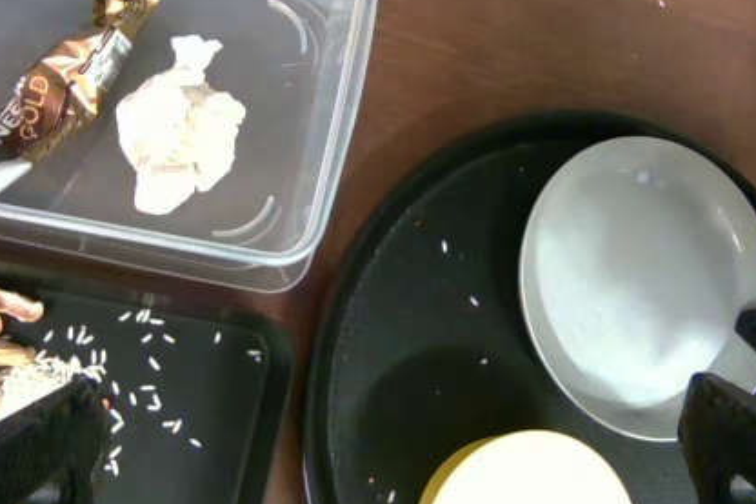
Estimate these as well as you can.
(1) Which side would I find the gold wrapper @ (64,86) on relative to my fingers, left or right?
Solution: left
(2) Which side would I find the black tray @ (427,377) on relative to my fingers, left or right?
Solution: right
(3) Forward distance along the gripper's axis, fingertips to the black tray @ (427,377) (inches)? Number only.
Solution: 7.4
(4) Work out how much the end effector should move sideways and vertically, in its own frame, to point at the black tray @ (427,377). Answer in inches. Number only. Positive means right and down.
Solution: [0.7, 6.6]
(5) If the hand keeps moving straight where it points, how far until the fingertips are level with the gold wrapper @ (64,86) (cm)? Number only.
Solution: 21.7
